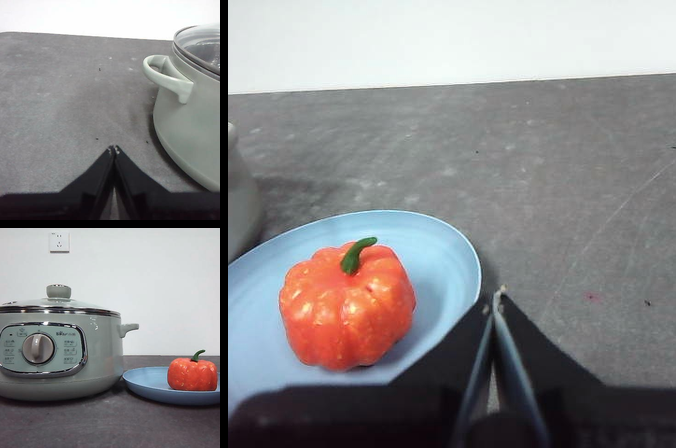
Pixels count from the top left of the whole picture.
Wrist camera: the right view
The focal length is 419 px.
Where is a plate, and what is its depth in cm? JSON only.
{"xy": [435, 253], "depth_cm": 33.8}
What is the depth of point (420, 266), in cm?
33.2
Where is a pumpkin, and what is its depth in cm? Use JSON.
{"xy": [348, 306], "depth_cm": 23.0}
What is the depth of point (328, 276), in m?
0.25
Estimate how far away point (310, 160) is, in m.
0.54
